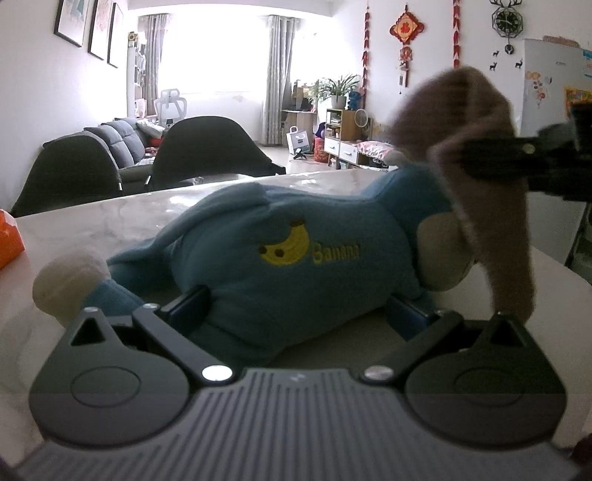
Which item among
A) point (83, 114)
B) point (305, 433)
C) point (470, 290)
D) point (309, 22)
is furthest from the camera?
point (309, 22)

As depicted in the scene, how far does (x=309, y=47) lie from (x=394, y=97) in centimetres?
244.4

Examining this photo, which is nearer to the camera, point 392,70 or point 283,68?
point 392,70

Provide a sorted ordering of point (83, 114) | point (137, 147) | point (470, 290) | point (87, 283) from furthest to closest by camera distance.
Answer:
1. point (137, 147)
2. point (83, 114)
3. point (470, 290)
4. point (87, 283)

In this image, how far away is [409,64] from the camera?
94.69 inches

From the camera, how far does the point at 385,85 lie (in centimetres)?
281.4

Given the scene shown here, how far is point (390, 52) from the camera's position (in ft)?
8.529

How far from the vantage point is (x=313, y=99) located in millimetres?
3897

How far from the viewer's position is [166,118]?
321.8 centimetres

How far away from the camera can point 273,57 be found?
4.144 meters

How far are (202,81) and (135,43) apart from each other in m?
1.426

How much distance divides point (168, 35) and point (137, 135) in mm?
2401

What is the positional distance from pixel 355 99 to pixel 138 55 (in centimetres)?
320.7

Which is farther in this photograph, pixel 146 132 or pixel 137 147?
pixel 146 132

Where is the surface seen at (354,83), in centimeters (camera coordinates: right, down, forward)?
(77.0, -198.7, 324.7)

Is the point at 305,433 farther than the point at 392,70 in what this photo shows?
No

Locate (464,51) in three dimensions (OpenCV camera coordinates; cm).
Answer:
(154.6, -166.1, 175.7)

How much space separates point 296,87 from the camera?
4565 mm

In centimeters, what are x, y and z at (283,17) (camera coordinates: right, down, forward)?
(-24.9, -396.0, 395.2)

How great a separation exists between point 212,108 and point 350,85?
2354mm

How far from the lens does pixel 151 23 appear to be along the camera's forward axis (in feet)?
9.970

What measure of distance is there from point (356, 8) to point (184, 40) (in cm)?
279.6

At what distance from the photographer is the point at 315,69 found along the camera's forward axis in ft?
13.364
